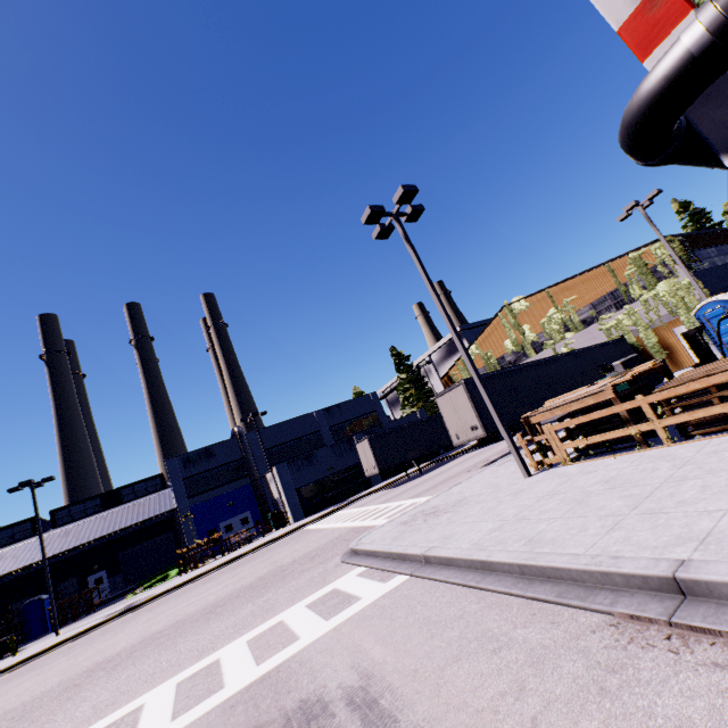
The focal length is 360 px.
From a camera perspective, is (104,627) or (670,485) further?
(104,627)

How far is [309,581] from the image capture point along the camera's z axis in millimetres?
10727

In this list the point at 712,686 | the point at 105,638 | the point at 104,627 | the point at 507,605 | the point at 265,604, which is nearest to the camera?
the point at 712,686

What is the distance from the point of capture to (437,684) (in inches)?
159

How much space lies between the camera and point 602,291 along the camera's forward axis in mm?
25578

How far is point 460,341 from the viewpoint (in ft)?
38.5

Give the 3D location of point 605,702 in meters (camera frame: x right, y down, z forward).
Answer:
(1.97, 2.76, 2.97)

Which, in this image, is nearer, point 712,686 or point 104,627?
point 712,686

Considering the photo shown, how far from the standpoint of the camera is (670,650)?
3.20 metres

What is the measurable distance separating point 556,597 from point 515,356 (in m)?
30.8

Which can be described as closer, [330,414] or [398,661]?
[398,661]

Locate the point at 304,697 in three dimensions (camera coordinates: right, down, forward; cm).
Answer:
(-80, 449, 489)

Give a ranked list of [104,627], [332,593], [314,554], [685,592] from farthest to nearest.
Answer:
[104,627]
[314,554]
[332,593]
[685,592]

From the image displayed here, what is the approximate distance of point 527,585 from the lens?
16.9 feet

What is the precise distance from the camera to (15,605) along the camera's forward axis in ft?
109

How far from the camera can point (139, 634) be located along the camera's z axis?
13.9 metres

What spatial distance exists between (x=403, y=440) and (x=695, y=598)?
1005 inches

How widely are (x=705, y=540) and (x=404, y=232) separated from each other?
36.8 feet

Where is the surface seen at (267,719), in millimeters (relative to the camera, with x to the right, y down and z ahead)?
(-1257, 4650, 4762)

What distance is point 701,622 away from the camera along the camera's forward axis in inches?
128

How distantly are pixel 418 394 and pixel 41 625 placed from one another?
1556 inches

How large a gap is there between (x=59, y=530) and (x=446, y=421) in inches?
1598

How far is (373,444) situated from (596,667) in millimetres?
24614
